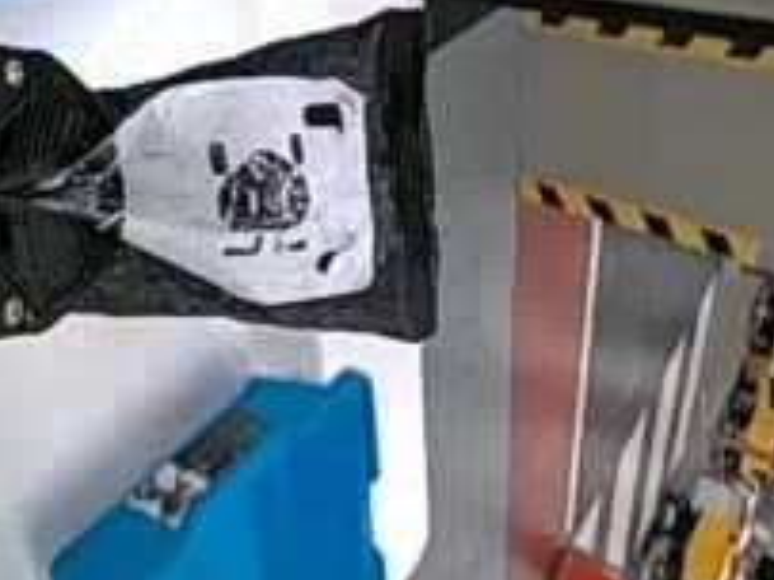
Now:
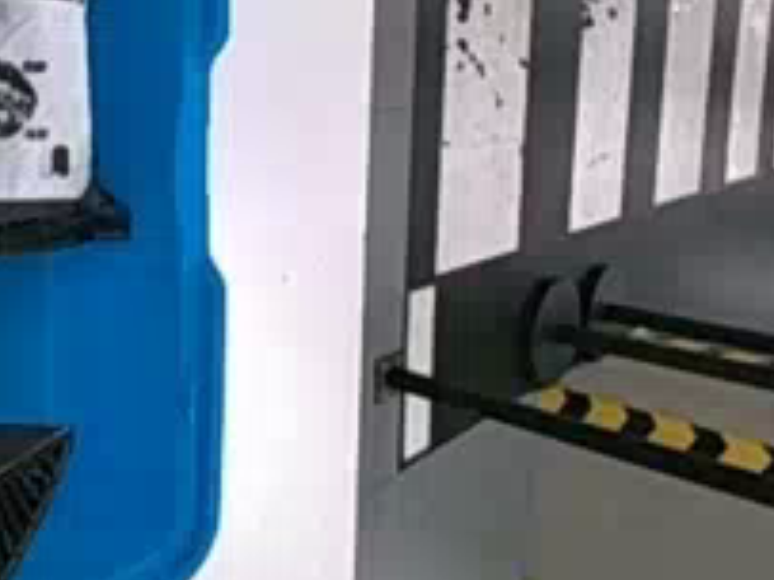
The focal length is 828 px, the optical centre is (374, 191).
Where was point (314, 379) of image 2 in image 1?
out of view
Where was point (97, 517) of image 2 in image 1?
out of view
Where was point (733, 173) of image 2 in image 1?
out of view
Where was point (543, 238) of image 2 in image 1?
out of view
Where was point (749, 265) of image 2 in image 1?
out of view
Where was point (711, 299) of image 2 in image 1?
out of view
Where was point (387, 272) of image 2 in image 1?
out of view
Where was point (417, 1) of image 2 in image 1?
out of view
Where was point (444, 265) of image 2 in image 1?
out of view
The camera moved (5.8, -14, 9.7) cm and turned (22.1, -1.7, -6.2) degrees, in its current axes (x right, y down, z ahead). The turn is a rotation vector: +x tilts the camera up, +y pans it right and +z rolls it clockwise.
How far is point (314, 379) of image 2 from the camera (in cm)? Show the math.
Same point in image 1: out of view, so can't triangulate
Depth: about 46.8 cm
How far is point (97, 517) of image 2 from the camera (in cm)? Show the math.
Same point in image 1: out of view, so can't triangulate
Depth: about 31.4 cm
